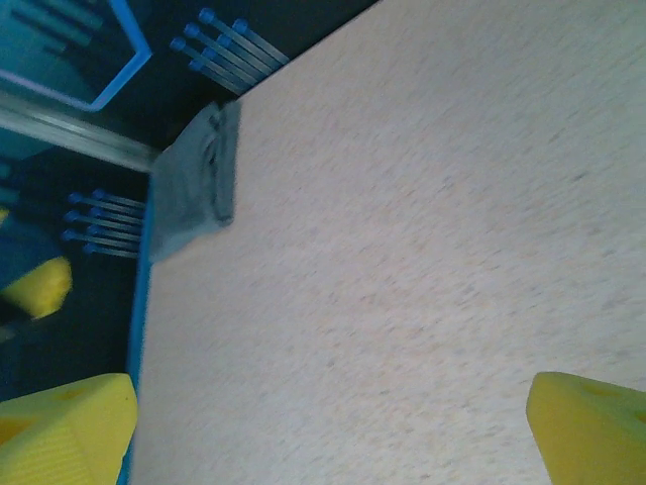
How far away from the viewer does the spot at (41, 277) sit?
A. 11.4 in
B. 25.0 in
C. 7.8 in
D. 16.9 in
D
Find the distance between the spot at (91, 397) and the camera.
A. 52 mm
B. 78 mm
B
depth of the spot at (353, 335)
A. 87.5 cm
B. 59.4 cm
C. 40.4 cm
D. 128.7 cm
C
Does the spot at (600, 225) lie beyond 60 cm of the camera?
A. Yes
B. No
B
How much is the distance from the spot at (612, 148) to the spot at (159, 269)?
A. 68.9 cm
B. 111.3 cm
A
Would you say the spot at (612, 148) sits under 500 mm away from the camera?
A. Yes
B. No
A
